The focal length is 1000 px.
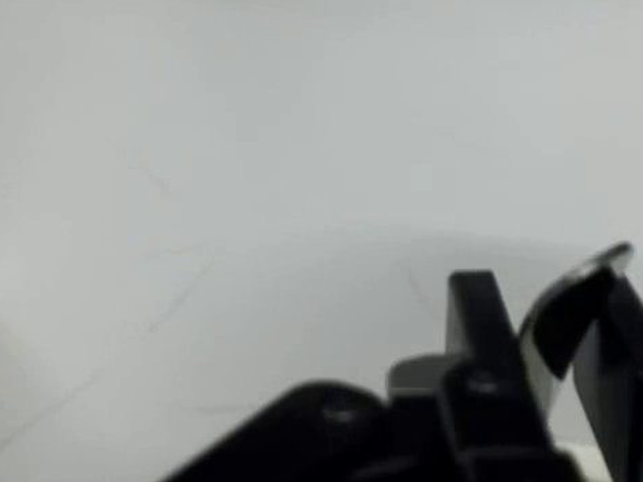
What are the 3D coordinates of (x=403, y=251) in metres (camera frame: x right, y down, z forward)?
(0.024, 0.003, 0.285)

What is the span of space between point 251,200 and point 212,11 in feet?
0.18

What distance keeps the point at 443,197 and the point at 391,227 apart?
18 millimetres

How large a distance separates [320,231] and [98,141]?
2.66 inches

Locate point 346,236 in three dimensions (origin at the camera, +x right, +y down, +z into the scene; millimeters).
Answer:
(7, -1, 285)

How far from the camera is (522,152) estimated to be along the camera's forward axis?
0.952 feet

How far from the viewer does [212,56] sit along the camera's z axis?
0.29 metres

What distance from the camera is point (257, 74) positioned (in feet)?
0.95

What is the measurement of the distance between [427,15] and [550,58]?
0.04 meters

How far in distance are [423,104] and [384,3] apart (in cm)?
3.2

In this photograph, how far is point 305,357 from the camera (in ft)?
0.92

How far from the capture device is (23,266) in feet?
0.92

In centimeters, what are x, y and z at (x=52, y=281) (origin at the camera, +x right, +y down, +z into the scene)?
(-7.4, 1.1, 28.0)

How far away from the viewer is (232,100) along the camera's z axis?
288 millimetres

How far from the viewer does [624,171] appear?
291mm

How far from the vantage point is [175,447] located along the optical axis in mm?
277

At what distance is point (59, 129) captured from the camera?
0.935 ft

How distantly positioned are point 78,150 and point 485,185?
116mm
